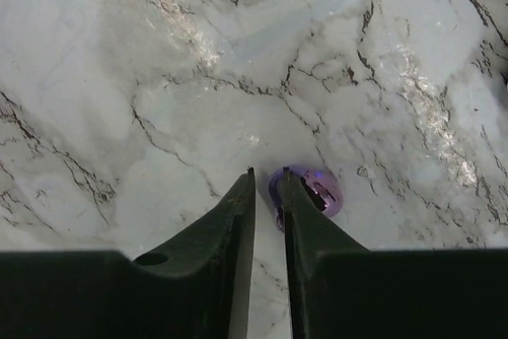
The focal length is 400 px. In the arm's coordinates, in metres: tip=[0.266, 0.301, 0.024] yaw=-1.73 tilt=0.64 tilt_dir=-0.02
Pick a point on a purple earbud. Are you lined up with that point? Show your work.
Purple earbud: pixel (320, 186)
Where the gripper would land, going straight down: (271, 176)
Error right in the image: about 0.019 m
Error up in the image: about -0.001 m
Image right, in the arm's axes = (cos(yaw), sin(yaw)) = (cos(-1.73), sin(-1.73)) = (-0.159, -0.987)
Image up, in the arm's axes = (-sin(yaw), cos(yaw)) = (0.987, -0.159)
Move = error right * image right + error up * image up = 0.019 * (-0.159, -0.987) + (-0.001) * (0.987, -0.159) = (-0.004, -0.019) m
Goal = tip + move = (0.266, 0.301) + (-0.004, -0.019) = (0.262, 0.282) m
Distance to move = sqrt((-0.004)^2 + (-0.019)^2) = 0.019 m
Lined up (within 0.02 m)? 0.019 < 0.02, so yes
